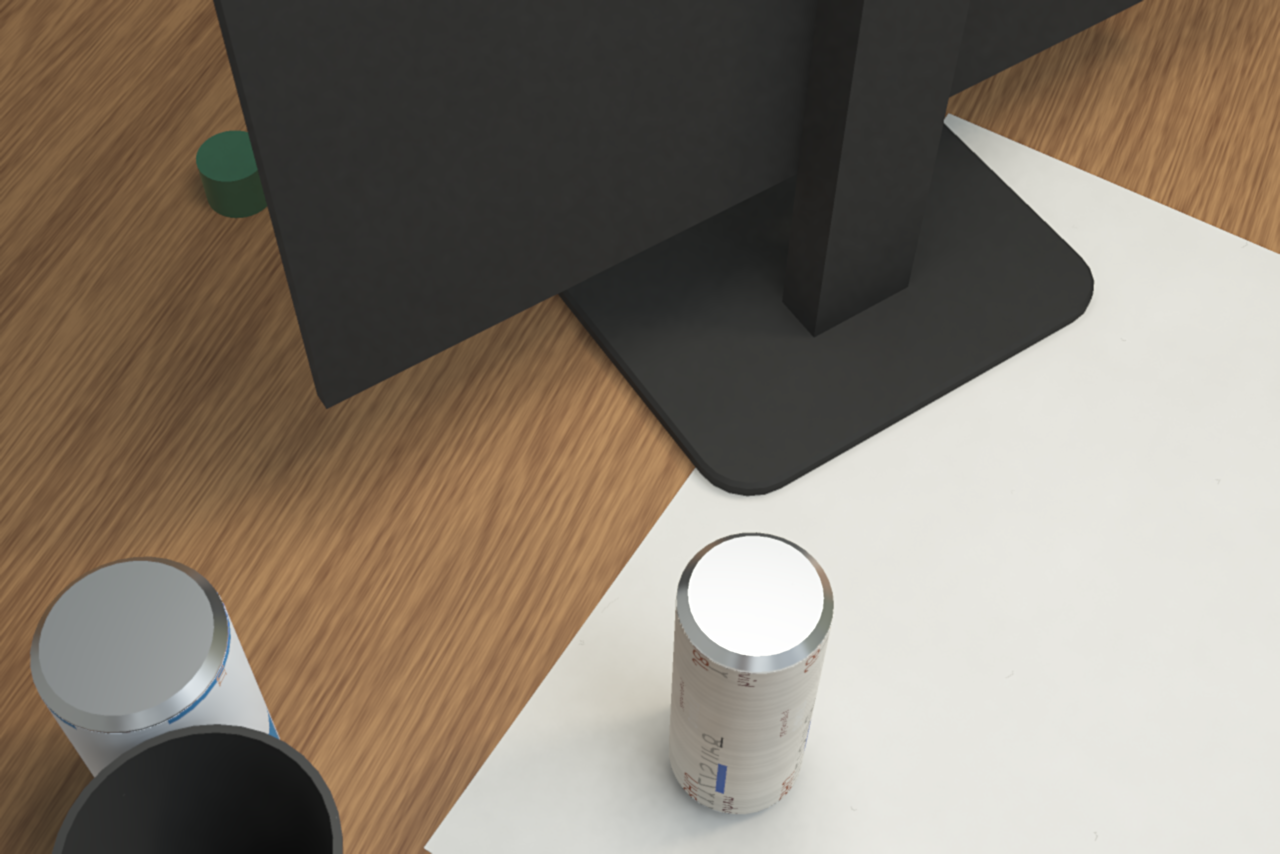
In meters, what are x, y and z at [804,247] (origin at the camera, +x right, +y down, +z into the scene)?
(0.072, -0.079, 0.748)

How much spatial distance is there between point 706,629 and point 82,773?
10.90 inches

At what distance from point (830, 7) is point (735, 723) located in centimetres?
26.7

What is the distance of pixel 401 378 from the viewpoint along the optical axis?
78.2 centimetres

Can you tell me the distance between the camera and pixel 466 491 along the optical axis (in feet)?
2.454

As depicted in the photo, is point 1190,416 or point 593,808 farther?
point 1190,416

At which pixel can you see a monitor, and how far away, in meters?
(633, 145), 0.645 meters

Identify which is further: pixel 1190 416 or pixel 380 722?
pixel 1190 416

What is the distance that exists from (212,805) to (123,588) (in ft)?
0.272

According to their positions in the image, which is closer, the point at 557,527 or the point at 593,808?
the point at 593,808

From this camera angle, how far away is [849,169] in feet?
2.276

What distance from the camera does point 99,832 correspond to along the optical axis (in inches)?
22.02

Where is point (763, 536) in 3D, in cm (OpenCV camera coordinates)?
(4.2, 3.7, 58.1)

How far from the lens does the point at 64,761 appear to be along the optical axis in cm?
67.6

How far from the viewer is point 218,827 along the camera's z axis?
0.606m

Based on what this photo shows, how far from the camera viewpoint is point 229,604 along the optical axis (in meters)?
0.716

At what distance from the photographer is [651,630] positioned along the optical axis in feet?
2.328

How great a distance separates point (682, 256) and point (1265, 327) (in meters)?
0.276
